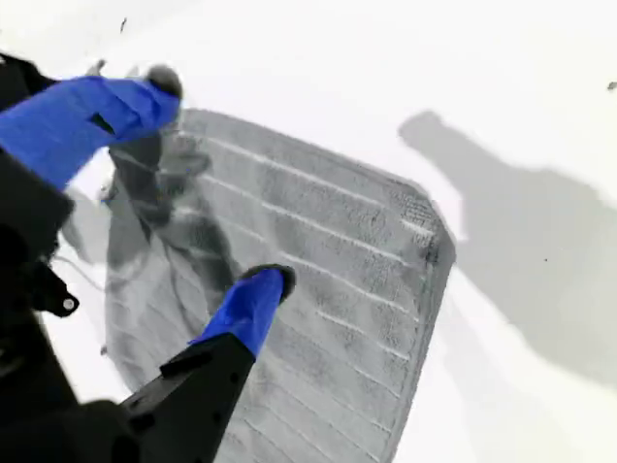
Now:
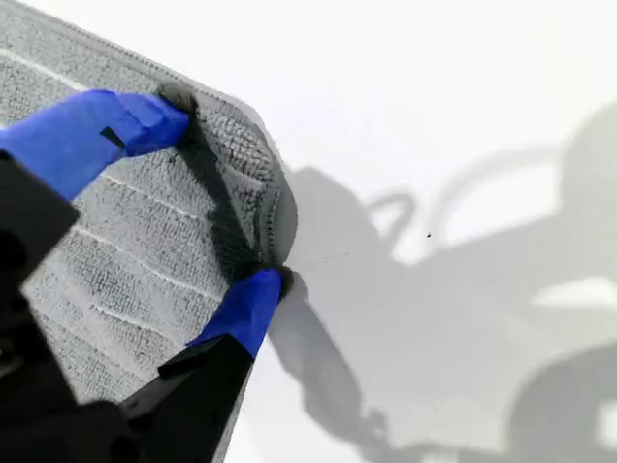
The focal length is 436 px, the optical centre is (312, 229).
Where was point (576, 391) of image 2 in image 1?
out of view
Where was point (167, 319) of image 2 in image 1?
[368, 329]
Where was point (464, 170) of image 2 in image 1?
[591, 217]
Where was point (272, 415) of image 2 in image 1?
[449, 403]
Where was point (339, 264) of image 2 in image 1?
[497, 287]
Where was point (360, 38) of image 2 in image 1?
[504, 133]
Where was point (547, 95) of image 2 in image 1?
out of view
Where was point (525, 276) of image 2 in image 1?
out of view
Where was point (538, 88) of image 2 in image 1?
out of view
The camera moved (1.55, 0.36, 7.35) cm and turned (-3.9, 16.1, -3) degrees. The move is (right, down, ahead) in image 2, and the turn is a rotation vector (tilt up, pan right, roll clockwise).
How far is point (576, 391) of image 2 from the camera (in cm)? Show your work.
In image 1: out of view, so can't triangulate
Depth by eye ≈ 12.7 cm
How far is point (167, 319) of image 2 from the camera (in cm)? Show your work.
In image 1: (368, 329)
Lens distortion: small
Without the rotation = (368, 329) rotated by (3.9, -16.1, 3) degrees = (240, 298)
Parallax in x = 240 − 167 = 73 px
Pixels from centre = 240 − 312 = -72 px
Depth = (focal length × move right − pixels from centre × move ahead) / parallax = (436 × 1.55 − (-72) × 7.35) / 73 = (675.8 − (-529.2)) / 73 = 1205 / 73 = 16.5 cm
